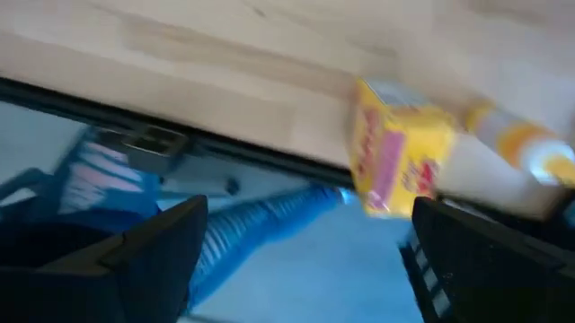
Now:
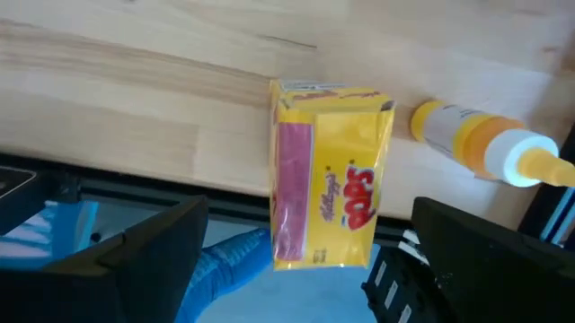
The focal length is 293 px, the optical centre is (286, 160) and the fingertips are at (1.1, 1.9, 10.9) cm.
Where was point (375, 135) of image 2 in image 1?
[441, 143]
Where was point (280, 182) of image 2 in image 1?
[376, 164]
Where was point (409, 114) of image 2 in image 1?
[465, 111]
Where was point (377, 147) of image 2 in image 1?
[441, 150]
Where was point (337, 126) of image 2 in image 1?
[419, 136]
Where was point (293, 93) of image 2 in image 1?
[390, 107]
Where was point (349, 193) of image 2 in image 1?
[420, 173]
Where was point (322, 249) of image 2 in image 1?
[397, 205]
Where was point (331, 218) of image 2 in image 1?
[407, 187]
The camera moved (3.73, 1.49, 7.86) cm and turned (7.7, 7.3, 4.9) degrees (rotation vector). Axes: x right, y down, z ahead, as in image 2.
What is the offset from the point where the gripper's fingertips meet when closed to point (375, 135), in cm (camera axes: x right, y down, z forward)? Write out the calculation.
Same point in image 1: (441, 143)
Lens distortion: small
Without the rotation = (441, 143) rotated by (-7.7, -7.3, -4.9) degrees = (396, 171)
Shift in y = 171 − 135 = 36 px
Pixels from centre = 171 − 160 = 11 px
Depth = (focal length × move down − pixels from centre × move ahead) ÷ shift = (293 × 1.49 − 11 × 7.86) ÷ 36 = (436.57 − 86.46) ÷ 36 = 350.11 ÷ 36 = 9.7 cm
Right of the camera = (x − centre x) × depth ÷ focal length = (375 − 286) × 9.7 ÷ 293 = 2.9 cm
Down from the camera = (y − centre y) × depth ÷ focal length = (135 − 160) × 9.7 ÷ 293 = -0.8 cm
From the fingertips = (right, down, depth) − fingertips = (2.9, -0.8, 9.7) − (1.1, 1.9, 10.9) = (1.8, -2.7, -1.2) cm
Between the fingers? no
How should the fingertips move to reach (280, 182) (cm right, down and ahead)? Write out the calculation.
Same point in image 1: (376, 164)
Lens distortion: small
Without the rotation = (376, 164) rotated by (-7.7, -7.3, -4.9) degrees = (339, 197)
Shift in x = 339 − 280 = 59 px
Pixels from centre = 339 − 286 = 53 px
Depth = (focal length × move right − pixels from centre × move ahead) ÷ shift = (293 × 3.73 − 53 × 7.86) ÷ 59 = (1092.89 − 416.58) ÷ 59 = 676.31 ÷ 59 = 11.5 cm
Right of the camera = (x − centre x) × depth ÷ focal length = (280 − 286) × 11.5 ÷ 293 = -0.2 cm
Down from the camera = (y − centre y) × depth ÷ focal length = (182 − 160) × 11.5 ÷ 293 = 0.9 cm
From the fingertips = (right, down, depth) − fingertips = (-0.2, 0.9, 11.5) − (1.1, 1.9, 10.9) = (-1.3, -1.0, 0.6) cm
Between the fingers? maybe
